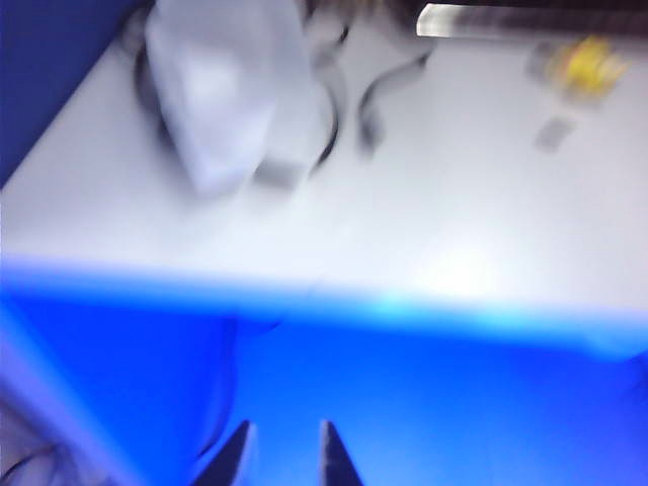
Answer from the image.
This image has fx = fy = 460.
Compute the distance from the fingertips to the doll at pixel x=587, y=63. Answer: approx. 0.398m
